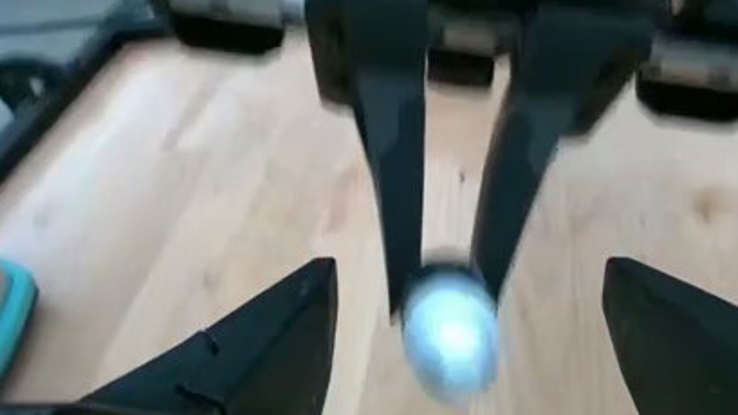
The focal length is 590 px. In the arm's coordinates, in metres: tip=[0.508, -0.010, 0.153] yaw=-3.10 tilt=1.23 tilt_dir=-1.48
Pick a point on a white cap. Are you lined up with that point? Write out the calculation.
White cap: pixel (448, 331)
Going straight down, the gripper lands at: (472, 294)
Error right in the picture ~ -0.004 m
Error up in the picture ~ -0.010 m
Picture right, in the arm's axes = (cos(yaw), sin(yaw)) = (cos(-3.10), sin(-3.10)) = (-0.999, -0.042)
Picture up, in the arm's axes = (-sin(yaw), cos(yaw)) = (0.042, -0.999)
Move = error right * picture right + error up * picture up = -0.004 * (-0.999, -0.042) + (-0.010) * (0.042, -0.999) = (0.004, 0.010) m
Target = tip + move = (0.508, -0.010) + (0.004, 0.010) = (0.512, 0.000) m
Length of the move = sqrt(0.004**2 + 0.010**2) = 0.011 m
Lined up (within 0.02 m)? 0.011 < 0.02, so yes
